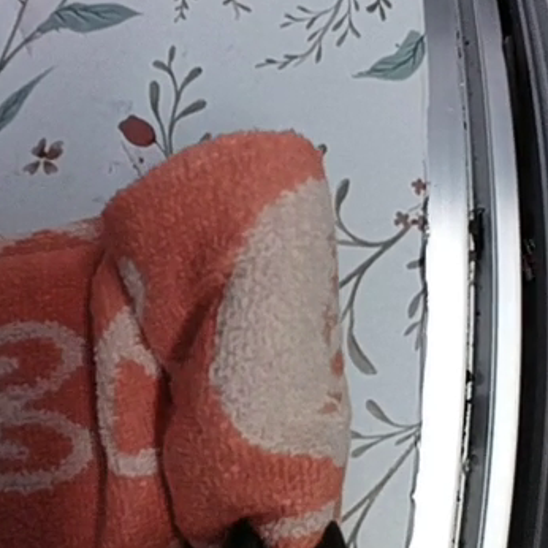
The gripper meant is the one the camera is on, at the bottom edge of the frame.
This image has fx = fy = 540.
**Question:** does the tool need to go right to center on the towel @ (x=114, y=387)
**Answer:** No.

**Question:** What's the approach distance from the fingertips to the towel @ (x=114, y=387)?
**Answer:** Roughly 0.015 meters.

